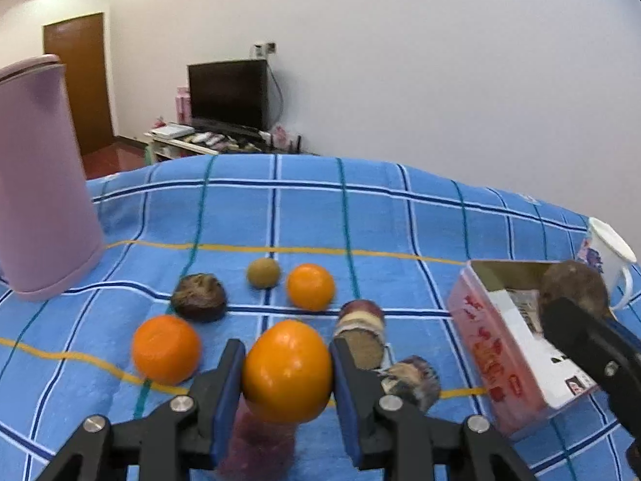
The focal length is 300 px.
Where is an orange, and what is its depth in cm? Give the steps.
Position in the image: (288, 366)
Edges: (242, 372), (332, 372)
Apparent span = 332 − 242 = 90 px
Real span ≈ 3.2 cm
Distance from the camera = focal length × real span ÷ apparent span = 300 × 3.2 ÷ 90 = 10.7 cm
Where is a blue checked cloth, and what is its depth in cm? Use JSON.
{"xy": [412, 226], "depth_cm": 31.8}
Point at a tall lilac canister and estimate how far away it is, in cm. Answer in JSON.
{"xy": [31, 250], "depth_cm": 20.6}
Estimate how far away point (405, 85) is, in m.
1.064
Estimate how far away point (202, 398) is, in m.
0.082
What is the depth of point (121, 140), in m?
3.373
